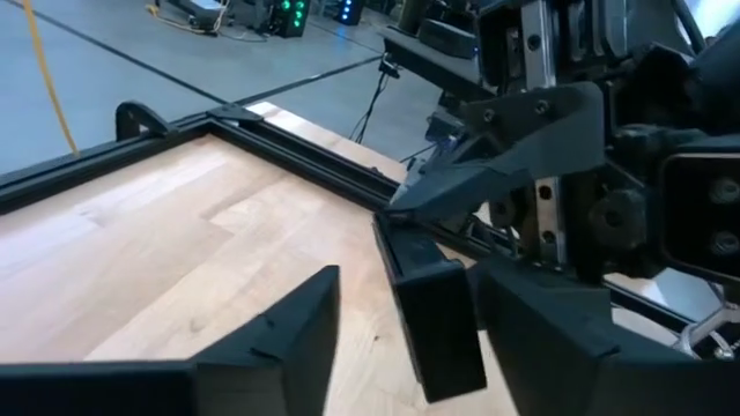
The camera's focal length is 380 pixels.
> How far is the spot at (718, 261) from me, looking through this camera? Tell me briefly.
Looking through the camera, the spot at (718, 261) is about 13 cm away.
> How far off is the spot at (83, 136) from whoever took this picture? Tell me briefly.
The camera is separated from the spot at (83, 136) by 176 cm.
> Camera distance of the spot at (150, 134)? Tell me briefly.
From where the picture was taken, the spot at (150, 134) is about 45 cm away.
